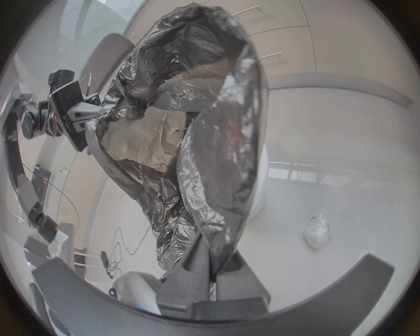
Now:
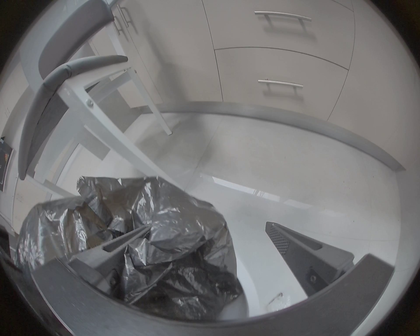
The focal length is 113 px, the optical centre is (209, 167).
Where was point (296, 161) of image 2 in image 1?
[300, 111]
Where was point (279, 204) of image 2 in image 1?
[292, 142]
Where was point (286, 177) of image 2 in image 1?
[294, 123]
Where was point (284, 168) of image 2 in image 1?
[291, 117]
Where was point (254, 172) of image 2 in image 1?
[268, 126]
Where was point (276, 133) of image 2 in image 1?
[280, 96]
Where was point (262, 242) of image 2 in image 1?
[284, 171]
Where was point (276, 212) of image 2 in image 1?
[290, 148]
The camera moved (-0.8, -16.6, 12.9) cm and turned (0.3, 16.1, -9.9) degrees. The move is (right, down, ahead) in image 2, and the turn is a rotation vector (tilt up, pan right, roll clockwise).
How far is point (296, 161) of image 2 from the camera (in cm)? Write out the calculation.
In image 1: (300, 111)
Lens distortion: too large to triangulate
Depth ≈ 37.1 cm
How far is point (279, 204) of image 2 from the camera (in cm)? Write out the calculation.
In image 1: (292, 142)
Lens distortion: too large to triangulate
Depth ≈ 31.3 cm
